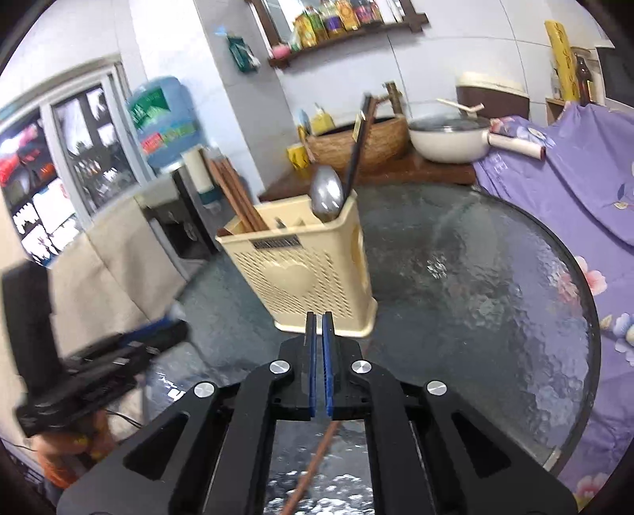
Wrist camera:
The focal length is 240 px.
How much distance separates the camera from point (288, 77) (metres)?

0.985 metres

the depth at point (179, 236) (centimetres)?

101.6 centimetres

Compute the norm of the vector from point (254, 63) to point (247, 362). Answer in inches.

42.2 inches

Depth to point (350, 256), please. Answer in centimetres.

21.5 centimetres

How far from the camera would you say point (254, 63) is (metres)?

0.766 metres

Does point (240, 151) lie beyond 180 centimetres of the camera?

no

